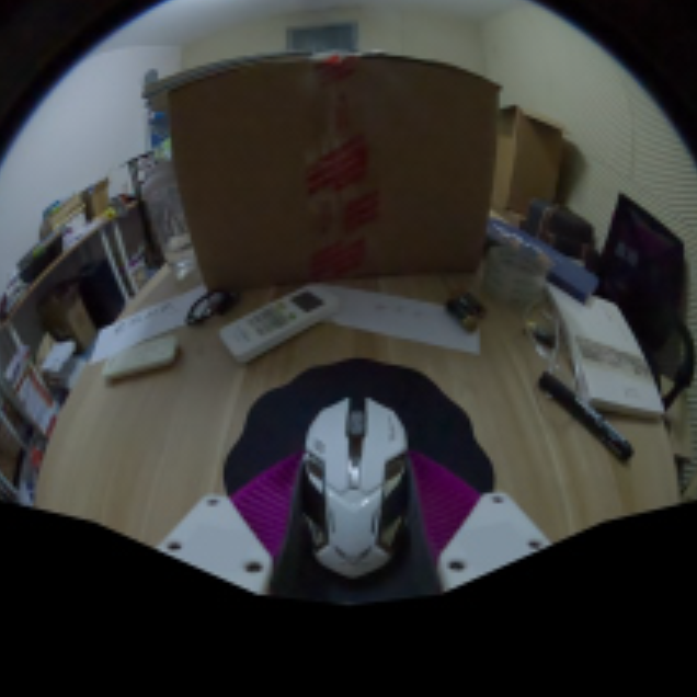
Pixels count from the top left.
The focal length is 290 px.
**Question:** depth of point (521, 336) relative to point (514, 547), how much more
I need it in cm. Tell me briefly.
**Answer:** Something like 22.7 cm.

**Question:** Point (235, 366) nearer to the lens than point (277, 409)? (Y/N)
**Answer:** N

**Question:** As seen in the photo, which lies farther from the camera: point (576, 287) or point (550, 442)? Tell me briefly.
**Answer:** Point (576, 287) is the more distant one.

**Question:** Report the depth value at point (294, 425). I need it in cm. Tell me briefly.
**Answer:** I'd say 22.6 cm.

